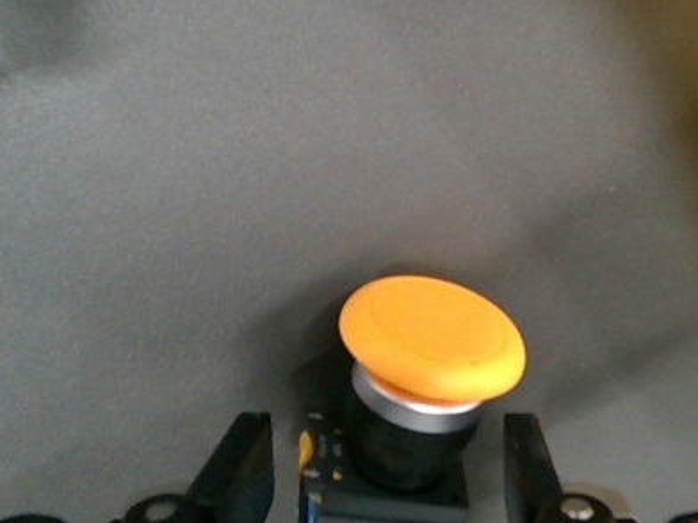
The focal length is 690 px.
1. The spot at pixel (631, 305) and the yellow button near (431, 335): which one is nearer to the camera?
Checking the spot at pixel (631, 305) against the yellow button near (431, 335), the one with less depth is the yellow button near (431, 335).
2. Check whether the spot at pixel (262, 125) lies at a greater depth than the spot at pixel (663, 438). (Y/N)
N
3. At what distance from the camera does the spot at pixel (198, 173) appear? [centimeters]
From the viewpoint of this photo, the spot at pixel (198, 173) is 14.7cm away.
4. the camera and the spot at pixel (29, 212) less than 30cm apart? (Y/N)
Y
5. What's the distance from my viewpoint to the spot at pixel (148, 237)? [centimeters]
The spot at pixel (148, 237) lies at roughly 15.3cm from the camera.
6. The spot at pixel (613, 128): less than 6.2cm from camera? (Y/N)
N
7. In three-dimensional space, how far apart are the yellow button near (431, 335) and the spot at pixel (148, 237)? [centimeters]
The straight-line distance between the yellow button near (431, 335) and the spot at pixel (148, 237) is 6.4cm.
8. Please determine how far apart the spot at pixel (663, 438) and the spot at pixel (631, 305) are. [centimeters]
The distance from the spot at pixel (663, 438) to the spot at pixel (631, 305) is 4.4cm.
